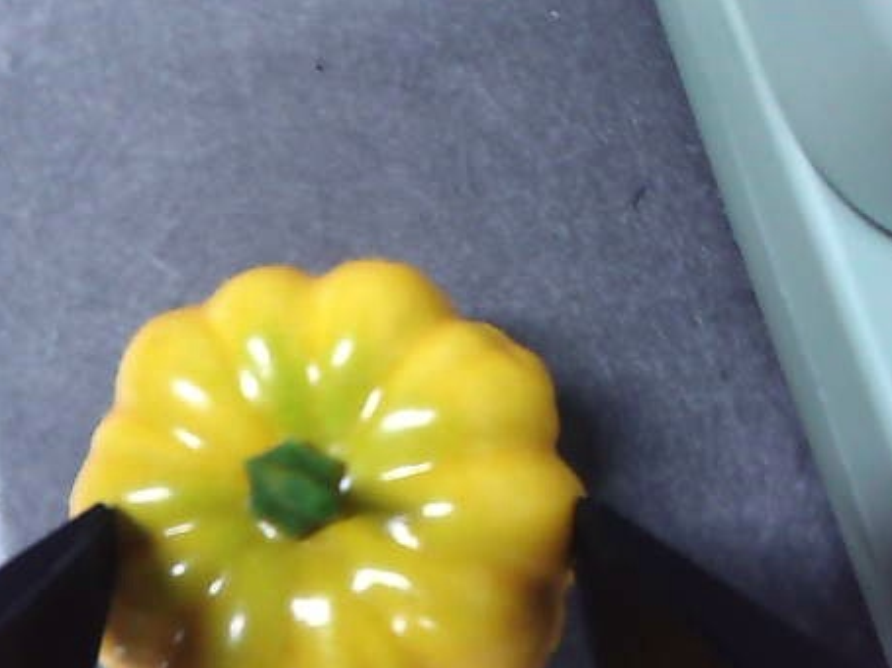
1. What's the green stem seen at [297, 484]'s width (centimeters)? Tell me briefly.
roughly 1.2 cm
